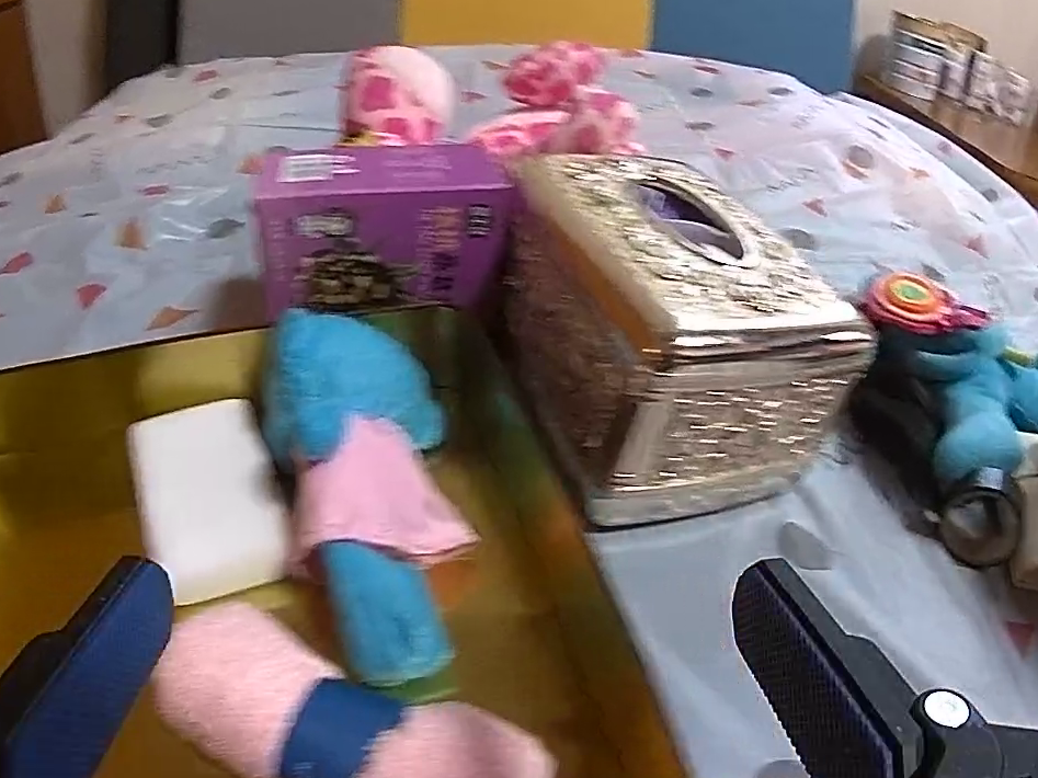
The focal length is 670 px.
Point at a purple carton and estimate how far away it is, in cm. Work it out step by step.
Pixel: (387, 235)
Opposite edges: (257, 235), (512, 224)
Size in pixels = √((512 - 257)² + (235 - 224)²) = 255 px
True size ≈ 12.0 cm
Depth = focal length · true size / size in pixels = 670 · 12.0 / 255 = 31.5 cm
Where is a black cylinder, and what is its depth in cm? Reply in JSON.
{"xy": [979, 530], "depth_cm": 25.5}
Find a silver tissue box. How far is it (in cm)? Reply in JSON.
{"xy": [677, 344], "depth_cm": 22.0}
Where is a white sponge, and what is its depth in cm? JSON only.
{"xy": [206, 498], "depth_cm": 25.6}
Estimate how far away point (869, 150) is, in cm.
59.5
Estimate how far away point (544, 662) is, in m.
0.226
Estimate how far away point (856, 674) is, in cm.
6.9
